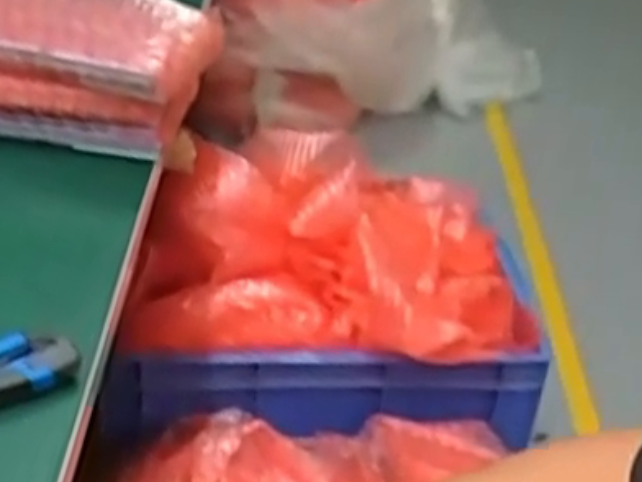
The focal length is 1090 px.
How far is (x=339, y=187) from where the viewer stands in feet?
4.226

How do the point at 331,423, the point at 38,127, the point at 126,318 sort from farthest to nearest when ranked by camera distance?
the point at 331,423, the point at 126,318, the point at 38,127

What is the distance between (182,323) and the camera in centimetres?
121.3

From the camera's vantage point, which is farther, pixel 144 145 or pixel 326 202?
pixel 326 202

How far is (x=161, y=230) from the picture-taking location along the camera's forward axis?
48.80 inches

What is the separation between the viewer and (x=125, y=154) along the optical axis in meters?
0.832

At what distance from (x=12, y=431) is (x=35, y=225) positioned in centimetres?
24.2

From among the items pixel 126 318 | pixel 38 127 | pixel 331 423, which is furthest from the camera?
pixel 331 423

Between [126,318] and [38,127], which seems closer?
[38,127]

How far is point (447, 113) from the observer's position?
2788 mm

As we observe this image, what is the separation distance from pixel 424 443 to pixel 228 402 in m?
0.225

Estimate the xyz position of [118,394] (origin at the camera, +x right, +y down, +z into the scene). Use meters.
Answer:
(-0.223, 0.169, 1.188)

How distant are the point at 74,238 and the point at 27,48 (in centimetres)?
14.7

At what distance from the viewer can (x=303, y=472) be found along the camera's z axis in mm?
1195

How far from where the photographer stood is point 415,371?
127.2cm

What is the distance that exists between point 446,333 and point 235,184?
0.998 ft

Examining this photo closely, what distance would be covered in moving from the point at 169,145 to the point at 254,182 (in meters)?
0.484

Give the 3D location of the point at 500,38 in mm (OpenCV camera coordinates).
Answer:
(438, -501, 2760)

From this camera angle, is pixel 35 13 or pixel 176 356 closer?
pixel 35 13

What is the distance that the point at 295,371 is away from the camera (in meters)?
1.257

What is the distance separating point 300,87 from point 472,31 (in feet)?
1.618

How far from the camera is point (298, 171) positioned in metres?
1.442

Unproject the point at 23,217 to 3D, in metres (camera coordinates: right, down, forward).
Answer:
(-0.218, -0.017, 0.783)
